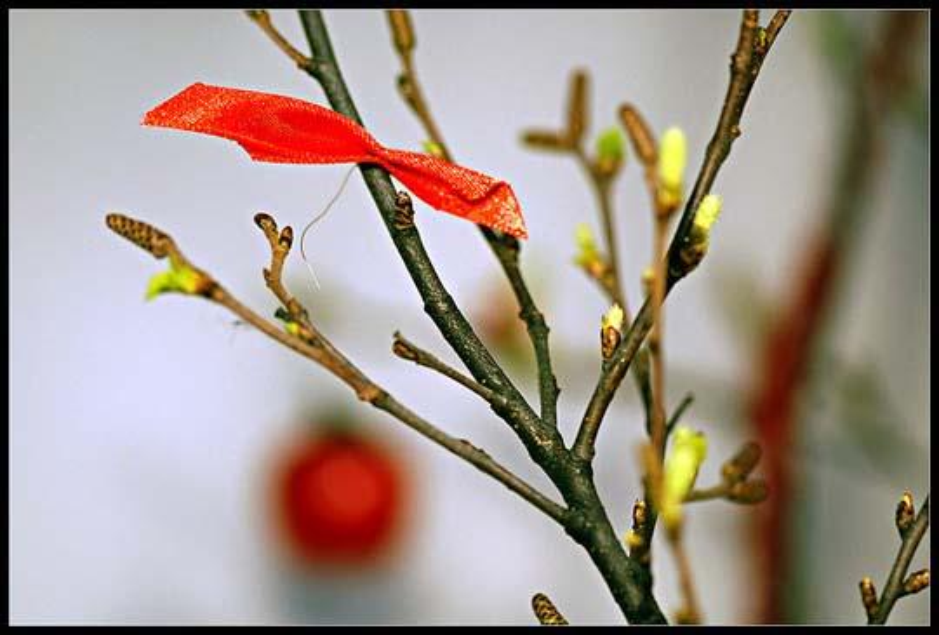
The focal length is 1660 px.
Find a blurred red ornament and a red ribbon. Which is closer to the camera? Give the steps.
Blurred red ornament: at (339, 498), depth ≈ 81.0 cm
Red ribbon: at (334, 147), depth ≈ 36.9 cm
Depths: 36.9 < 81.0
Answer: red ribbon
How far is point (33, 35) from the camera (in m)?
0.74
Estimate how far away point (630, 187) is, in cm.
86.2
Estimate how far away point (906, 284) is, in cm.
86.2
